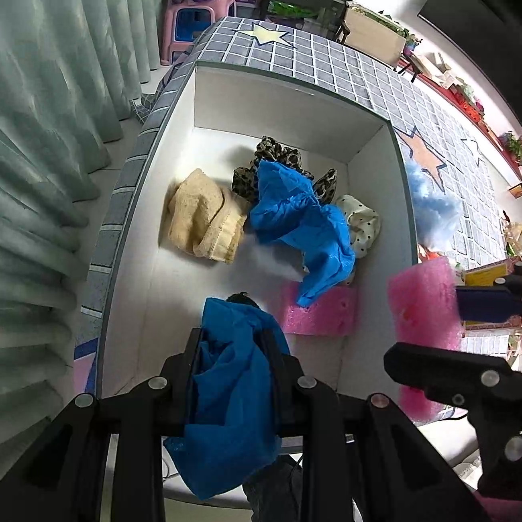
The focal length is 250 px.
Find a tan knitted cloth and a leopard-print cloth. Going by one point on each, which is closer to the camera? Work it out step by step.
Tan knitted cloth: at (209, 216), depth ≈ 19.3 cm
Leopard-print cloth: at (269, 149), depth ≈ 21.3 cm
Compare the depths: 19.3 < 21.3
Closer to the camera: tan knitted cloth
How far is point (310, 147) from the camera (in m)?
0.25
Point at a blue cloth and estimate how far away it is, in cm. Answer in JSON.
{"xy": [289, 214], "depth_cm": 20.0}
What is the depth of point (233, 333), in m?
0.10
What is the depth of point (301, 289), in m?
0.18
